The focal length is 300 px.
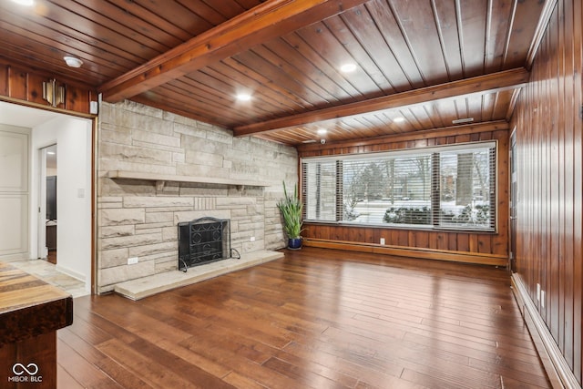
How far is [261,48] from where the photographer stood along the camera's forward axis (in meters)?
2.51

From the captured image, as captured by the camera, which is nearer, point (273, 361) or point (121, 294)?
point (273, 361)

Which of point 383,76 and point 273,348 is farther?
point 383,76

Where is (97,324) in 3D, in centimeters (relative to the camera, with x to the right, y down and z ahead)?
(-172, 115, 263)

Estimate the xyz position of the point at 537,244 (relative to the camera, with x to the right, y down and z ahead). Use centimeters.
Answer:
(205, 42, 247)

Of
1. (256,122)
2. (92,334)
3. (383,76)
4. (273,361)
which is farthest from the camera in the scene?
(256,122)

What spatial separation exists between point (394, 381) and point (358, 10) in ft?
7.99

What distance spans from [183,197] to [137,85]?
5.77 feet

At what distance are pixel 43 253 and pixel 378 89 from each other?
6171mm

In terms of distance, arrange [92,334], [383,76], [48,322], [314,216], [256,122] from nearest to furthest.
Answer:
[48,322]
[92,334]
[383,76]
[256,122]
[314,216]

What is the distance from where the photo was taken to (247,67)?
2861 mm

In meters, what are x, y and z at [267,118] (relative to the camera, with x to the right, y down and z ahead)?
(-0.38, -1.18, 4.66)

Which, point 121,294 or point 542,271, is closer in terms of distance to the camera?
point 542,271

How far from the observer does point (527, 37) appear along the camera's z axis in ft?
7.55

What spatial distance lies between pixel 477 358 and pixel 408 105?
2.56 m

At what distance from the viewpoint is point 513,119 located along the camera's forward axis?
4156mm

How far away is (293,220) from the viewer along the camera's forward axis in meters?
6.34

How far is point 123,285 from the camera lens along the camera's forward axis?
11.4 ft

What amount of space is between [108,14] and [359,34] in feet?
5.89

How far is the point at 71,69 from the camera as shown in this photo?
2926mm

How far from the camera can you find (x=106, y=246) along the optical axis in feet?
11.3

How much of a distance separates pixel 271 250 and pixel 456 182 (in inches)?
145

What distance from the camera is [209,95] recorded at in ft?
11.8
